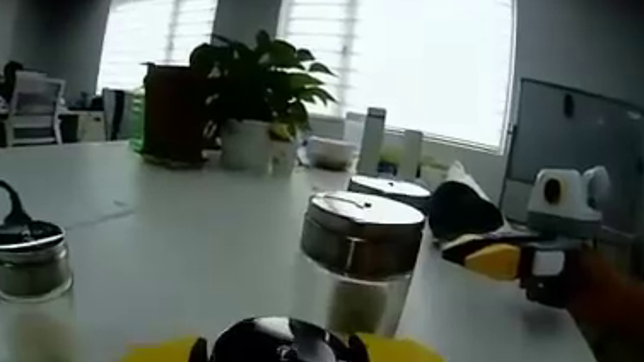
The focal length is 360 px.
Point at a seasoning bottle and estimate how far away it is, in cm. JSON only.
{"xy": [359, 236], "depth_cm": 13.9}
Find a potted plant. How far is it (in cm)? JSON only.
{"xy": [263, 86], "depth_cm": 88.8}
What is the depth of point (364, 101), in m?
2.45
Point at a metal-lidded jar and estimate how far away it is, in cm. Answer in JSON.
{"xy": [24, 253], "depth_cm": 12.6}
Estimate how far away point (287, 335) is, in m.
0.11
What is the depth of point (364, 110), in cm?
245.8
